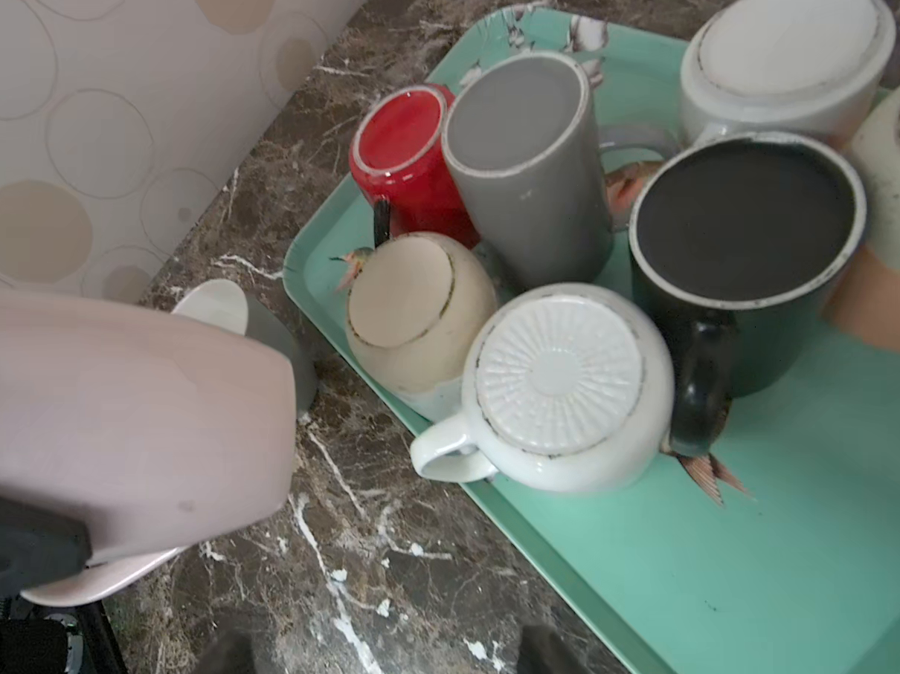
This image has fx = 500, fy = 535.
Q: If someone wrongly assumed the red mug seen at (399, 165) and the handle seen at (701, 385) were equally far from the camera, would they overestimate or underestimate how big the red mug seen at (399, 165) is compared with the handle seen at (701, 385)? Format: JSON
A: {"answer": "underestimate"}
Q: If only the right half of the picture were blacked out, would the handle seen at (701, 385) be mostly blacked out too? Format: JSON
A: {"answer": "yes"}
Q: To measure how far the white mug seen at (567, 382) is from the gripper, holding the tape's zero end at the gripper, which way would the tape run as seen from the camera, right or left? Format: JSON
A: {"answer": "right"}
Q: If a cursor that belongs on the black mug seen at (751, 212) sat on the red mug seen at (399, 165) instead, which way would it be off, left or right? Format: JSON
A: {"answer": "left"}
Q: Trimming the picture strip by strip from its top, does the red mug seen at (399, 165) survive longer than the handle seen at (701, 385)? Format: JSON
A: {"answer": "no"}
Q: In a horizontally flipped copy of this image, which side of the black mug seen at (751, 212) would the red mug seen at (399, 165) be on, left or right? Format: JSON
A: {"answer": "right"}
